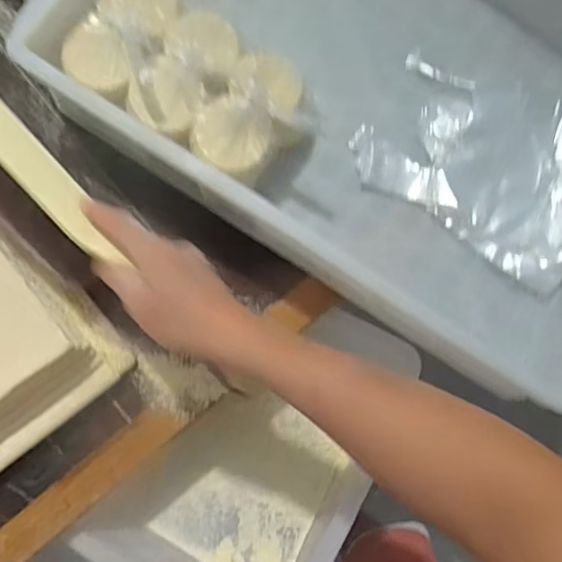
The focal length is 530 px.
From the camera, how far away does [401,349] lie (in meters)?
0.629

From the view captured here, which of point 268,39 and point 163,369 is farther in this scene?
point 268,39

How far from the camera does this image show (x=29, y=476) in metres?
0.543

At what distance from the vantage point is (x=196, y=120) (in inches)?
20.29

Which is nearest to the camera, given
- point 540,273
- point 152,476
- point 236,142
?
point 236,142

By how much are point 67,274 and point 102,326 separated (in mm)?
62

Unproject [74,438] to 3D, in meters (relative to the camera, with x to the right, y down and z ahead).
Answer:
(-0.211, 0.163, 0.557)

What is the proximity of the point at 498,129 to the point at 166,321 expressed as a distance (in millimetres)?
436

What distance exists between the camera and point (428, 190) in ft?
1.951

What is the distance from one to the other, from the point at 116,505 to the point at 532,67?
2.496ft

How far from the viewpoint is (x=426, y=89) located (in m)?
0.621

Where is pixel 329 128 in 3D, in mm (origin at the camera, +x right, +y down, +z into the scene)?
(56, -172, 610)

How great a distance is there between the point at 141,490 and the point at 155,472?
0.028m

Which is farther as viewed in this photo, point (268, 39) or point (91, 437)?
point (268, 39)

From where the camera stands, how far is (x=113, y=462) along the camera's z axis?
555mm

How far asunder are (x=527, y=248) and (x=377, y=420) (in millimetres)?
336

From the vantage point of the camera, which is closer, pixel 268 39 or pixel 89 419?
pixel 89 419

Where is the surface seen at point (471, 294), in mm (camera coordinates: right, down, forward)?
(212, 15, 583)

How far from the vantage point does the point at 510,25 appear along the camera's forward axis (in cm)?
64.7

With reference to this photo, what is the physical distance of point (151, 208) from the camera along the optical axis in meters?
0.592

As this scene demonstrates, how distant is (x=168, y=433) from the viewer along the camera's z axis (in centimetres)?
56.1

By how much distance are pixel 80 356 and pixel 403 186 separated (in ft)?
1.241

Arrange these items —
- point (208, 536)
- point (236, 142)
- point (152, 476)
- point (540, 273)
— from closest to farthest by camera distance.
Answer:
point (236, 142) → point (540, 273) → point (208, 536) → point (152, 476)
